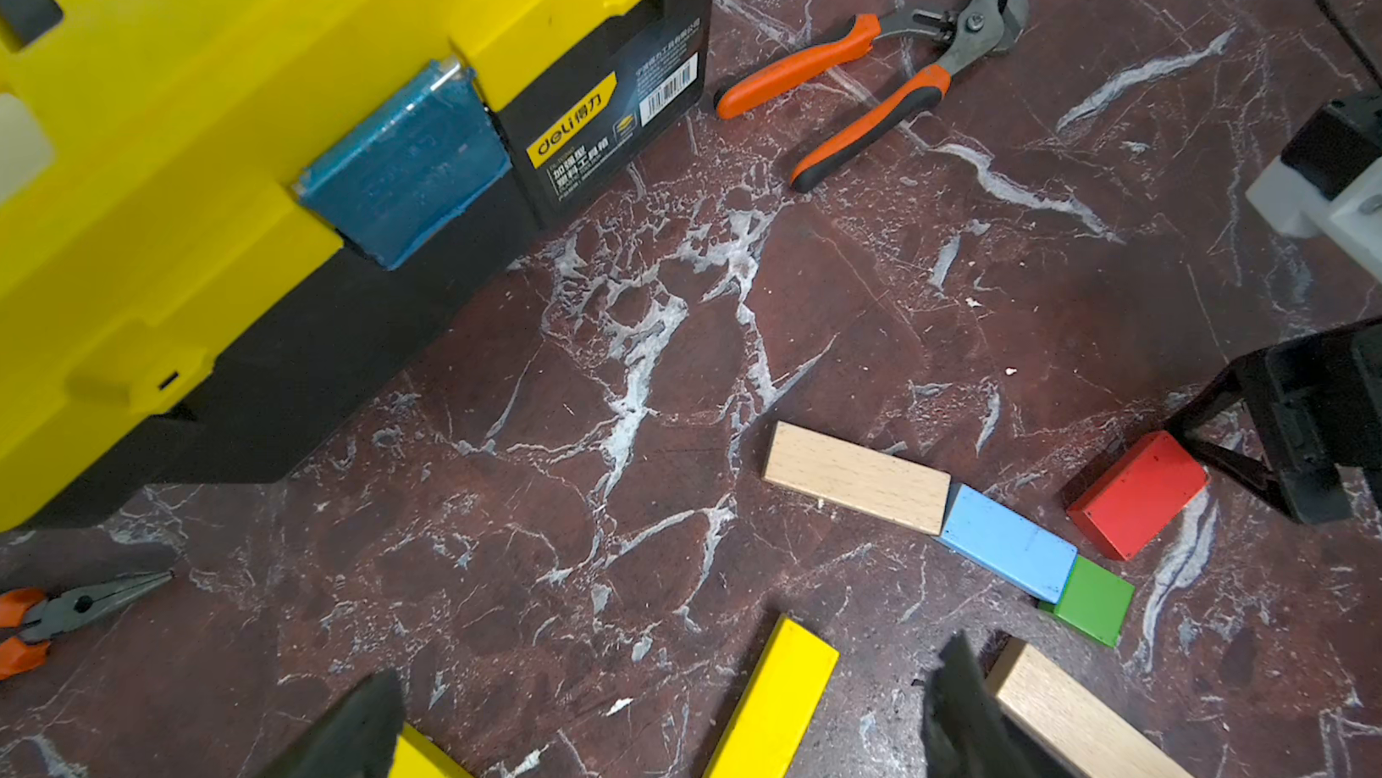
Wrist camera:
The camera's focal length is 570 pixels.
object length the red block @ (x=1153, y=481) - 65 mm
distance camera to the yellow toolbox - 155 mm
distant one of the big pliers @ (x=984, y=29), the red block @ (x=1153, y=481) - the big pliers
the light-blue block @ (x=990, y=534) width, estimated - 30 mm
